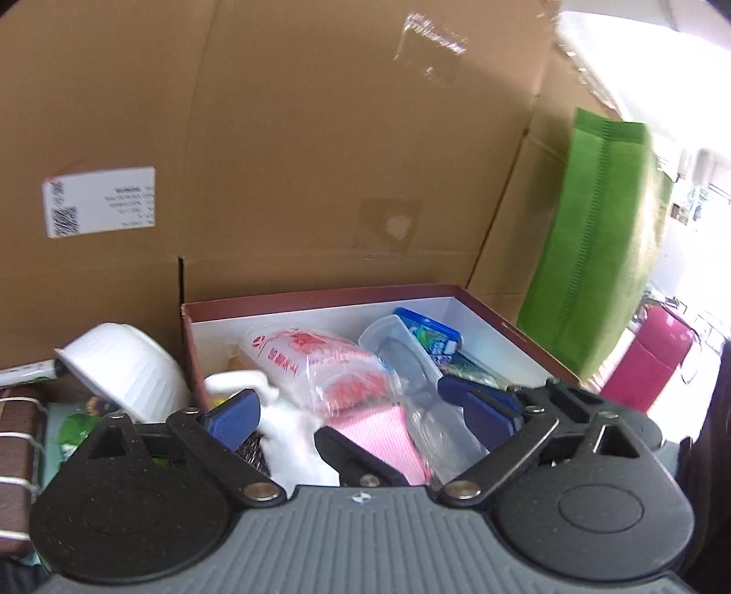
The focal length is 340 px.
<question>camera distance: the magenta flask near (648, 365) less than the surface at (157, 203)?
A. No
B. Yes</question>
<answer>A. No</answer>
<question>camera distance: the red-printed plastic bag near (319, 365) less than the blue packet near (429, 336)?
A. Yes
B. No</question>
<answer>A. Yes</answer>
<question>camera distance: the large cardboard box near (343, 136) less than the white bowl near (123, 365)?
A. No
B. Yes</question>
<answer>A. No</answer>
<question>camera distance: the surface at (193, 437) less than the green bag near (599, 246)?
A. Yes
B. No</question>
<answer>A. Yes</answer>
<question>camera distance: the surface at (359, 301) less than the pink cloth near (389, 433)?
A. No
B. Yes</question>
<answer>A. No</answer>
